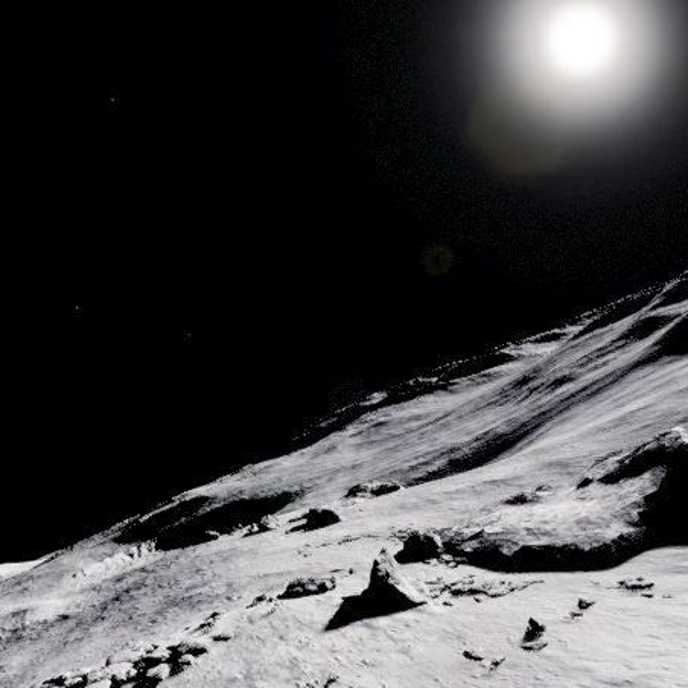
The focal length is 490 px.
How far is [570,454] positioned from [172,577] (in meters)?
57.3

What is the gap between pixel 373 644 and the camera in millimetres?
23214

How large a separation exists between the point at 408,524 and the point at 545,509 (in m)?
20.9

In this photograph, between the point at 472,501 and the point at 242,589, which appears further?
the point at 472,501

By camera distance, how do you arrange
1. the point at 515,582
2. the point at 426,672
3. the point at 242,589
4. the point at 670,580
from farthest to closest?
the point at 242,589 → the point at 515,582 → the point at 670,580 → the point at 426,672

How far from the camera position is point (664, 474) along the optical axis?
1490 inches

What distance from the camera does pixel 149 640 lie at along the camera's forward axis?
1466 inches

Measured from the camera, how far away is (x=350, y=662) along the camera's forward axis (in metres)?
22.0

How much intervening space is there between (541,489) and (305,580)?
1232 inches

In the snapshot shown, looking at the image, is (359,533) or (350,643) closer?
(350,643)

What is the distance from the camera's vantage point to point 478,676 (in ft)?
61.7

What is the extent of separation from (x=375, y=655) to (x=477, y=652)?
459cm

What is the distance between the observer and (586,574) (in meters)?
29.5

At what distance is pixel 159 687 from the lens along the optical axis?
2293 centimetres

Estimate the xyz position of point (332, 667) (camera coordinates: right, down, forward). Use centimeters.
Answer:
(-26, 1393, 2193)

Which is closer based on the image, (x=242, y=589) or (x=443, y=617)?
(x=443, y=617)

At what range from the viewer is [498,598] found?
2722cm

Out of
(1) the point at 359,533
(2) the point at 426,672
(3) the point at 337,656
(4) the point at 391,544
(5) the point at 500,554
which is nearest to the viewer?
(2) the point at 426,672

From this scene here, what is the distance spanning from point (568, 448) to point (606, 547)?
1953 inches

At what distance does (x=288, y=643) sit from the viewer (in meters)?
25.1

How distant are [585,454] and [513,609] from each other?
5056 centimetres

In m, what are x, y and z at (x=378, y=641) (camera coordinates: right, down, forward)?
(1.82, 13.89, 23.42)

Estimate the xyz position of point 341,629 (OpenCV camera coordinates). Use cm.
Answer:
(14, 1439, 2550)
